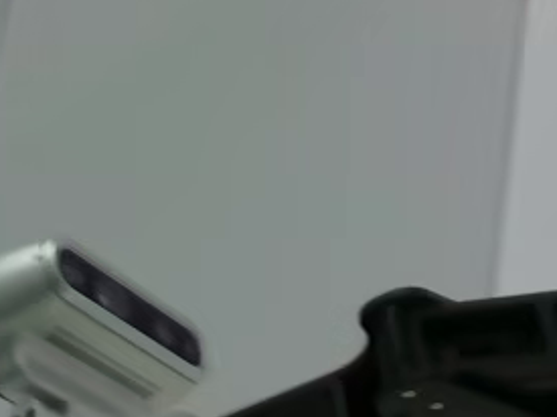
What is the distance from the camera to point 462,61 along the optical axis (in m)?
0.853

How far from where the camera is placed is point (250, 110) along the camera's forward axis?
77.7cm

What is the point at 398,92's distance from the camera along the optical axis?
82.6cm

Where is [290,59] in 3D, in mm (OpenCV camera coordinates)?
(7, -95, 797)

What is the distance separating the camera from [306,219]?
0.778 metres

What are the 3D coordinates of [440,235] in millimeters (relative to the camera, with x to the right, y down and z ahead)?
(105, 18, 818)

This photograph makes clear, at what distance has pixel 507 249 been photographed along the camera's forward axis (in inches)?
32.93

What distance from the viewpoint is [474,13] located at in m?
0.867

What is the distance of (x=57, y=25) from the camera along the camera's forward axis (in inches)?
28.76

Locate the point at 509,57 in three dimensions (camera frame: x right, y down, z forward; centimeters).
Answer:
(15.7, -10.3, 87.4)

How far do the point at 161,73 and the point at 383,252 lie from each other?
0.183m

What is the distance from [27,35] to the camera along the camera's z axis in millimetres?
721

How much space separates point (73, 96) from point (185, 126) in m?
0.072

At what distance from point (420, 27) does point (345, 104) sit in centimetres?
8.3

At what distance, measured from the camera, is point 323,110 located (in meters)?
0.800
